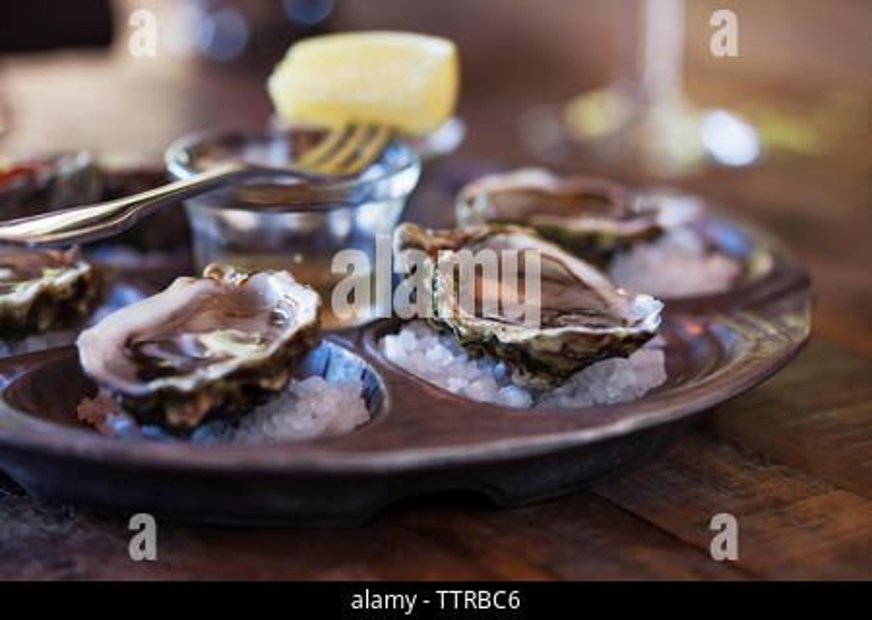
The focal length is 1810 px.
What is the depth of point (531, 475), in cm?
47.0
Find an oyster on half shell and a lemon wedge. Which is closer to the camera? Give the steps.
Oyster on half shell: at (560, 301), depth ~ 51.0 cm
Lemon wedge: at (369, 82), depth ~ 60.4 cm
Compare the depths: 51.0 < 60.4
Answer: oyster on half shell
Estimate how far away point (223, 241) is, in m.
0.555
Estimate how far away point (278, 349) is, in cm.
46.4
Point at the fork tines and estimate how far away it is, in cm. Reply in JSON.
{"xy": [347, 150], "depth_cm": 58.9}
